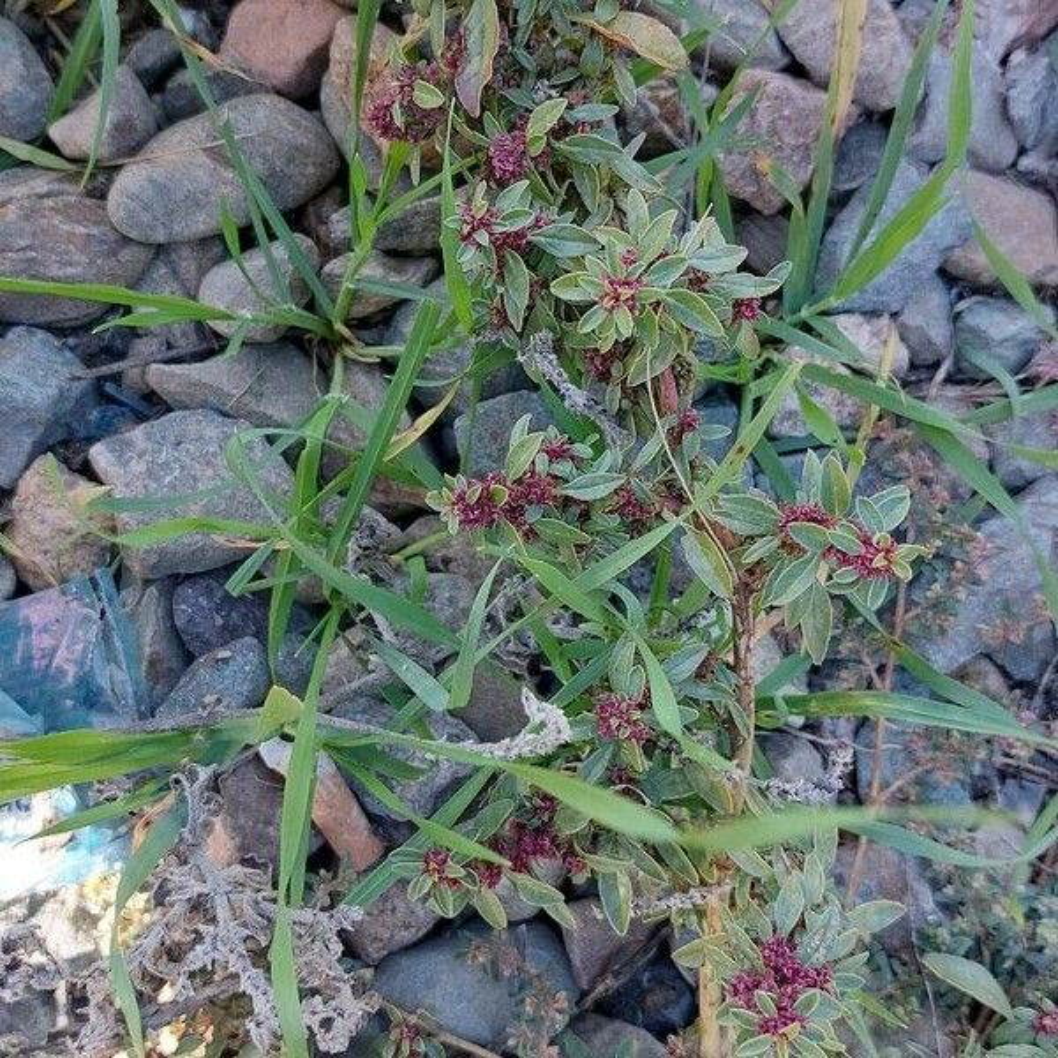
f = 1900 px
How far does the rock near (212, 177) lie from the point of view of this shot?
Options: 100 cm | 30 cm | 54 cm | 184 cm
54 cm
Length of the rock near (212, 177)?
Options: 12 cm | 7 cm
7 cm
I'd like to know the width of the rock near (212, 177).
Options: 3 cm | 2 cm
3 cm
Let me know whether the reddish flower cluster near (778, 986) exceeds 3.9 cm in width.
Options: No | Yes
No
The reddish flower cluster near (778, 986) is how far from the camera?
Options: 20 cm | 43 cm | 9 cm
43 cm
